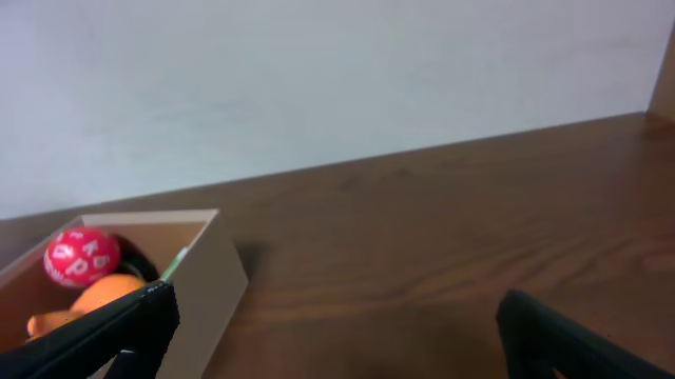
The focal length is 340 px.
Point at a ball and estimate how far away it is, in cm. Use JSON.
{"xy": [80, 258], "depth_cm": 34.0}
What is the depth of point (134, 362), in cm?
8.1
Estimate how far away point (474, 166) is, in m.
0.542
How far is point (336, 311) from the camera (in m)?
0.340
